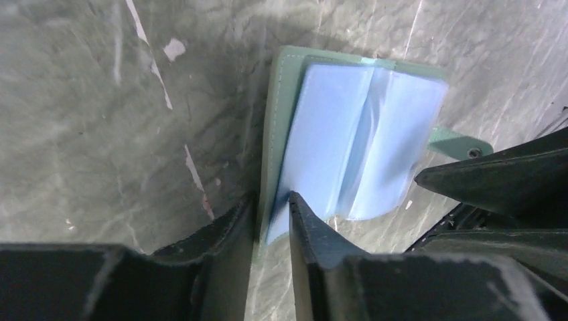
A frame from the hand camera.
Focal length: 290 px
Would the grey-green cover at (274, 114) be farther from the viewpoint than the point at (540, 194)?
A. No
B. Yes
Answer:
A. No
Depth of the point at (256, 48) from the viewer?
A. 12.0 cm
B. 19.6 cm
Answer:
A. 12.0 cm
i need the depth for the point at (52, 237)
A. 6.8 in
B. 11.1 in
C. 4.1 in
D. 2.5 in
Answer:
C. 4.1 in
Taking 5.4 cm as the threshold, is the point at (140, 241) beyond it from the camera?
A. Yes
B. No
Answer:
A. Yes
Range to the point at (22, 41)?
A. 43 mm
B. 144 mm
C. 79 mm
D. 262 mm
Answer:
C. 79 mm
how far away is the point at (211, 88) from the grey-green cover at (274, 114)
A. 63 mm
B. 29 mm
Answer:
B. 29 mm
